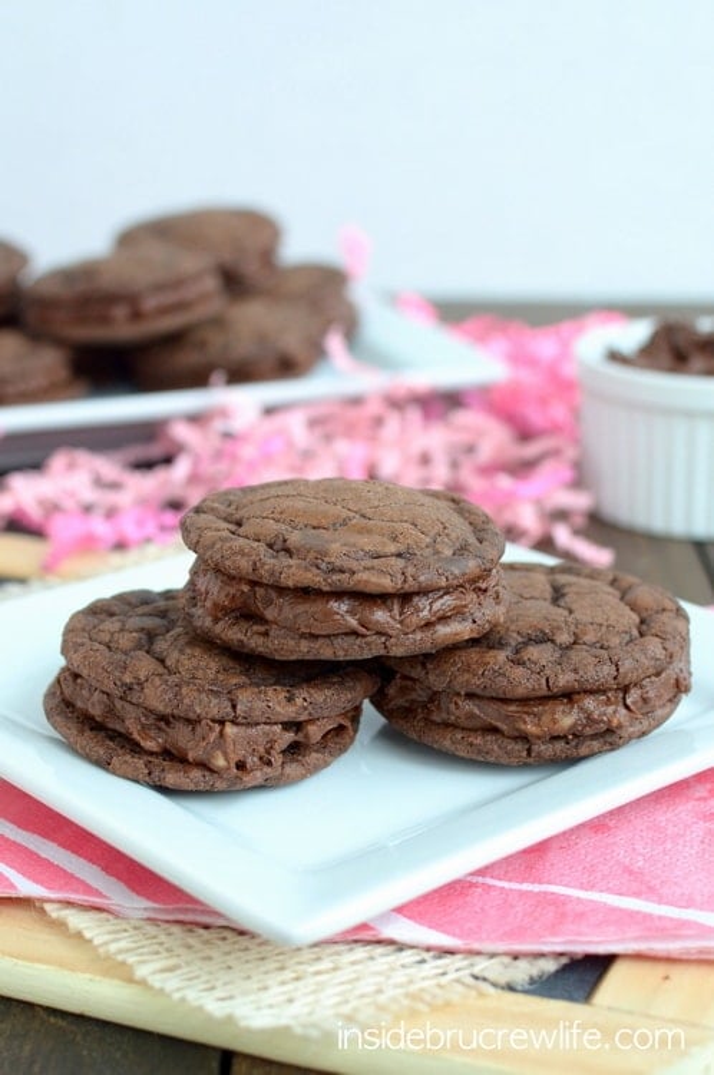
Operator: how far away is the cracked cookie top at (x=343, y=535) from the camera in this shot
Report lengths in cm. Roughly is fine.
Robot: 48 cm
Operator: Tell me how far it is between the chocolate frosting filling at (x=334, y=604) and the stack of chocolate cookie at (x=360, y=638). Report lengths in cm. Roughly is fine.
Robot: 1 cm
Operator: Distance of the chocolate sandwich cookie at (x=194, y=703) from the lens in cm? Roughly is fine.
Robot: 47 cm
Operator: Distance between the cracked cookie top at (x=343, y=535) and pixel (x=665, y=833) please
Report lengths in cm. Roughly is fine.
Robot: 9 cm
